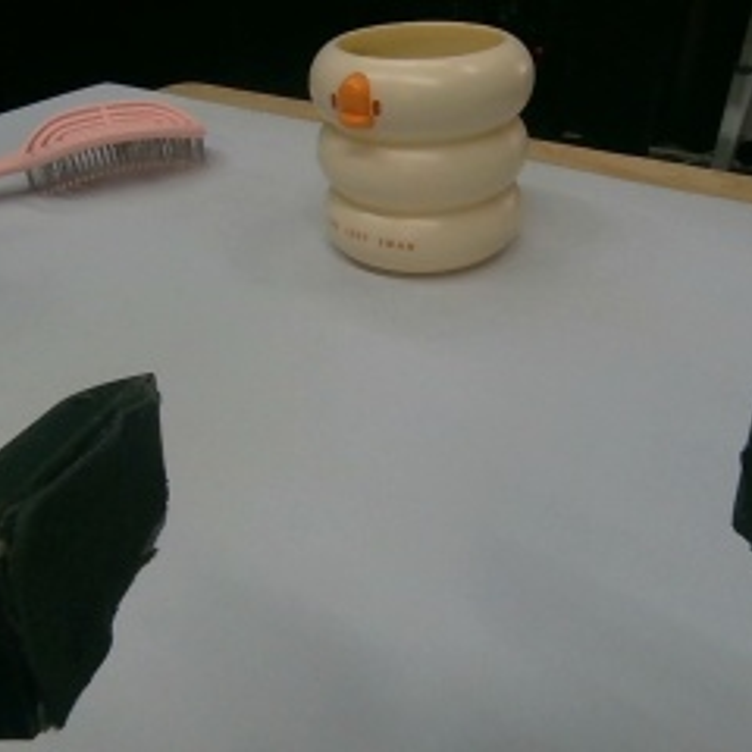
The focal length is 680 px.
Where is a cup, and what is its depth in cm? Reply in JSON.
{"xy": [421, 86], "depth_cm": 27.6}
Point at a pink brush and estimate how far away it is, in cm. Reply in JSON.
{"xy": [98, 142], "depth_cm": 43.5}
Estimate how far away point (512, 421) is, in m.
0.248
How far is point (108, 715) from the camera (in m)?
0.168
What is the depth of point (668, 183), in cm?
45.5
